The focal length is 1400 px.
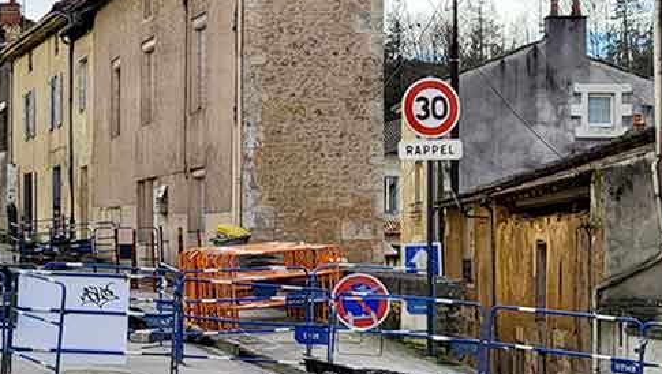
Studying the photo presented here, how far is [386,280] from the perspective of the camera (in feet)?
84.3

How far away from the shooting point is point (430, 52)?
6182cm

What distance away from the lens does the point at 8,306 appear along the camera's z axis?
14.6 meters

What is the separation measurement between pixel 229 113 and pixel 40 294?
1432 centimetres

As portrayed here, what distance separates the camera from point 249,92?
27484 mm

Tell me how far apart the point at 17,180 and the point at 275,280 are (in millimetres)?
31366

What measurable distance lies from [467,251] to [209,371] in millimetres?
14942

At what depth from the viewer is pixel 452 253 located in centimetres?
3220

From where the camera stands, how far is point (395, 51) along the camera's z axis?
58.6 metres

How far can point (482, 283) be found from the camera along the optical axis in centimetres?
2922

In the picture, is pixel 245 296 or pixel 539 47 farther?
pixel 539 47

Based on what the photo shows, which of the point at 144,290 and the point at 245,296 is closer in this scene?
the point at 245,296

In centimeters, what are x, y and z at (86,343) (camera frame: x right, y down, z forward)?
(-248, 159, 1408)

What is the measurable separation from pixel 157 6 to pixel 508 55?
1061cm

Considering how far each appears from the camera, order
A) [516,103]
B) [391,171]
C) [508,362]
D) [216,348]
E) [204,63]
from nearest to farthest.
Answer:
1. [216,348]
2. [508,362]
3. [204,63]
4. [516,103]
5. [391,171]

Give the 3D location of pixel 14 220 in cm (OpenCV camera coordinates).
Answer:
(-1124, 118, 4902)

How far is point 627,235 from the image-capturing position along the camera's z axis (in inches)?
931

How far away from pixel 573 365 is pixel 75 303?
11.6 m

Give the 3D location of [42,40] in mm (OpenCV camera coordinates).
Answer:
(-9688, -4954, 46706)

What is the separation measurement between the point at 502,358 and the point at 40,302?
1366 centimetres

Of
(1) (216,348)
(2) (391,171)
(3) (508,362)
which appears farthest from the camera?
(2) (391,171)

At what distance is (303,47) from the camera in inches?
1091
